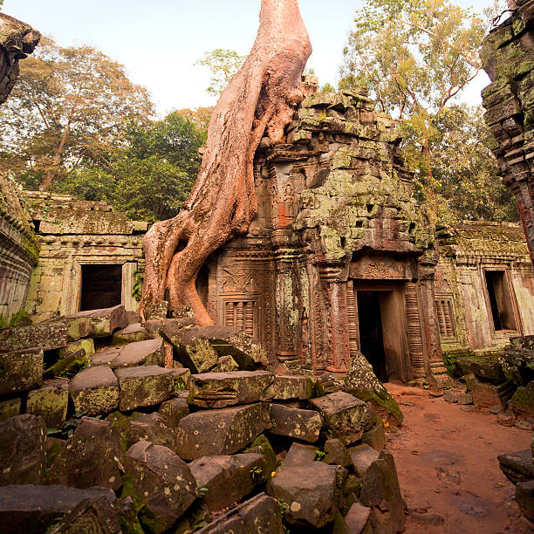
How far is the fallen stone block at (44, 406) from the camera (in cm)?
229.3
